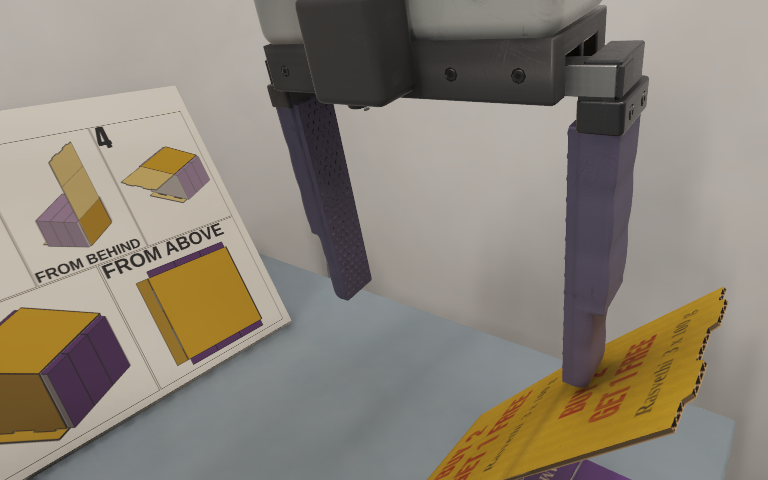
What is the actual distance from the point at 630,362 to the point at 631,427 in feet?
0.19

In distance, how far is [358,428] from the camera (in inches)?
17.30

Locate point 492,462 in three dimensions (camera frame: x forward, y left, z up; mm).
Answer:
(228, -48, -99)

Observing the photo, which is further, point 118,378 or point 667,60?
point 667,60

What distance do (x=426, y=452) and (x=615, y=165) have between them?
12.52 inches

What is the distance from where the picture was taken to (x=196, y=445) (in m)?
0.43

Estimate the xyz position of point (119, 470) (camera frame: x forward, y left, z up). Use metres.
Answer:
(0.412, 0.214, -0.186)

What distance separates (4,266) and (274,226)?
1.374ft

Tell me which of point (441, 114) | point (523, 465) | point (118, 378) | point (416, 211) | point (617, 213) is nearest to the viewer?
point (617, 213)

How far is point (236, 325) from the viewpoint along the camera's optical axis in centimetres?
55.0

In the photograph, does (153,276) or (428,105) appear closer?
(153,276)

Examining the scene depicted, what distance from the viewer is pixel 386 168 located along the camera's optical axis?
0.77 metres

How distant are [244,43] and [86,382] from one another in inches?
18.98

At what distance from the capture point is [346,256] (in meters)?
0.29

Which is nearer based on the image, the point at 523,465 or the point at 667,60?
the point at 523,465

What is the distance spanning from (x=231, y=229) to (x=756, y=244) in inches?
21.47

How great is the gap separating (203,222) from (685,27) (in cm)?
51.9

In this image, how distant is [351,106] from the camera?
7.04 inches

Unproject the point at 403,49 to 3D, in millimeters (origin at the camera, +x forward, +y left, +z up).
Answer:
(169, -6, 63)

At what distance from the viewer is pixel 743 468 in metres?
0.59

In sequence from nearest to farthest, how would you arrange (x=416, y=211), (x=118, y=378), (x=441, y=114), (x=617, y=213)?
(x=617, y=213)
(x=118, y=378)
(x=441, y=114)
(x=416, y=211)

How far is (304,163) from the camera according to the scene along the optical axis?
0.854ft

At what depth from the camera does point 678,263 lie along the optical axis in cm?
55.5
